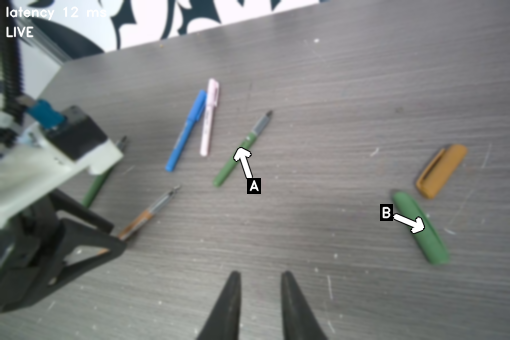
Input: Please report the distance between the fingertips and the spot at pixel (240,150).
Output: around 17.3 centimetres
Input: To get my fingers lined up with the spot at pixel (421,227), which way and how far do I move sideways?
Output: right 13.1 centimetres
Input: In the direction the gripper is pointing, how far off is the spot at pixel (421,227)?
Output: around 6.2 centimetres
